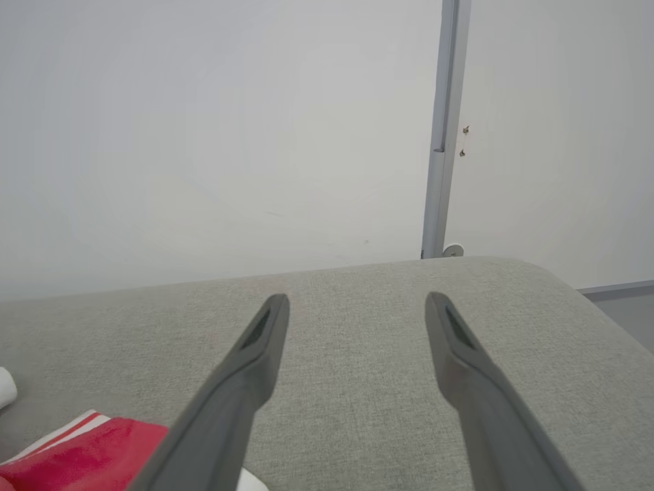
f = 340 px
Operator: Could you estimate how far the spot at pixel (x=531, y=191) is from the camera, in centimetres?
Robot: Looks like 64 cm.
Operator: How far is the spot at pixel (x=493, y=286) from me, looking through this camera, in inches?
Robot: Somewhere near 15 in.
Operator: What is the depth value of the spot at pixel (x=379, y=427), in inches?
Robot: 9 in or so.
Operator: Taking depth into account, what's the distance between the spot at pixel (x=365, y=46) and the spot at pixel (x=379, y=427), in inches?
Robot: 18 in or so.
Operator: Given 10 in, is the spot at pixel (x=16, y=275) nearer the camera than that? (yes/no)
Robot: No
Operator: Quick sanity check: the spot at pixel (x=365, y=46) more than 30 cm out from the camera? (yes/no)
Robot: Yes
